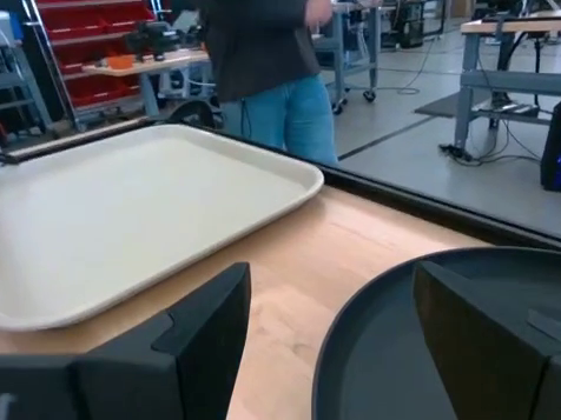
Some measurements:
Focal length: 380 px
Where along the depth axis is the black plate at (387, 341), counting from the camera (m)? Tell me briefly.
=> Close to 0.23 meters.
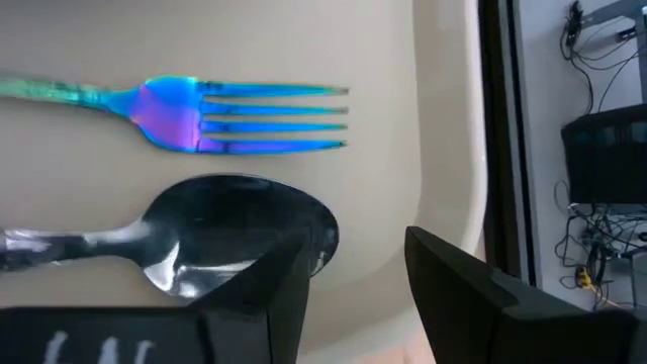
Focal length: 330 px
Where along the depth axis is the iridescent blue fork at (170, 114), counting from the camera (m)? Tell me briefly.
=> Close to 0.10 meters.
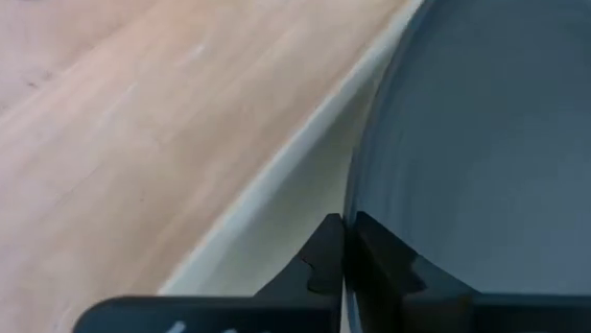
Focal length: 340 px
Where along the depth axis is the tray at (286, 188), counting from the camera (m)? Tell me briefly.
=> Close to 0.16 meters.
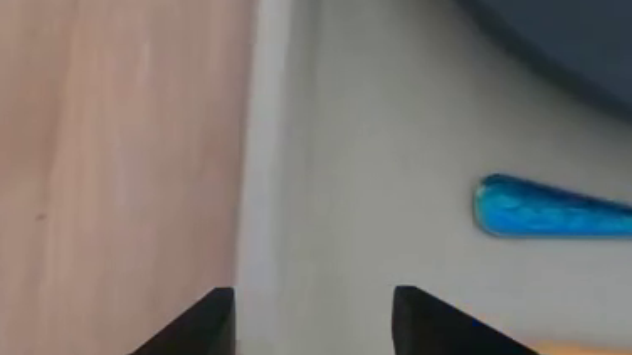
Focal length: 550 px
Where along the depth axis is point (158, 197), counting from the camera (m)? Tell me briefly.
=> Close to 0.17 meters.
